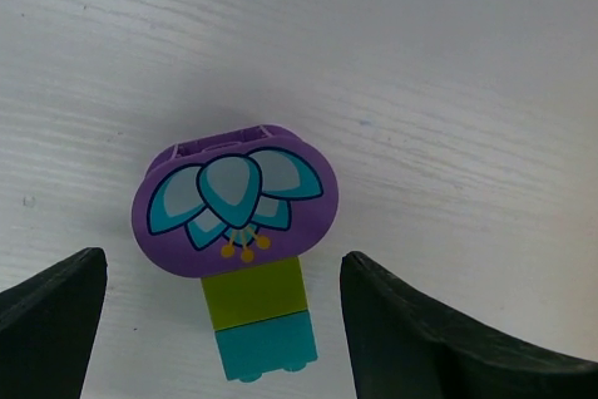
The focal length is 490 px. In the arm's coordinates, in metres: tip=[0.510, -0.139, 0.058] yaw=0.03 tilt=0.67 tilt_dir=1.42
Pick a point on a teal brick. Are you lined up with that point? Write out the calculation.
Teal brick: pixel (266, 348)
Where the gripper would land if lowered straight down: (218, 260)
Gap right in the image: about 0.015 m
Gap up in the image: about -0.030 m
Image right, in the arm's axes = (cos(yaw), sin(yaw)) = (cos(0.03), sin(0.03)) = (1.000, 0.030)
Image up, in the arm's axes = (-sin(yaw), cos(yaw)) = (-0.030, 1.000)
Move = gap right * image right + gap up * image up = 0.015 * (1.000, 0.030) + (-0.030) * (-0.030, 1.000) = (0.016, -0.030) m
New position = tip + move = (0.510, -0.139) + (0.016, -0.030) = (0.526, -0.169) m
Length of the move = sqrt(0.016^2 + (-0.030)^2) = 0.034 m
Lined up (within 0.02 m)? 0.034 >= 0.02, so no
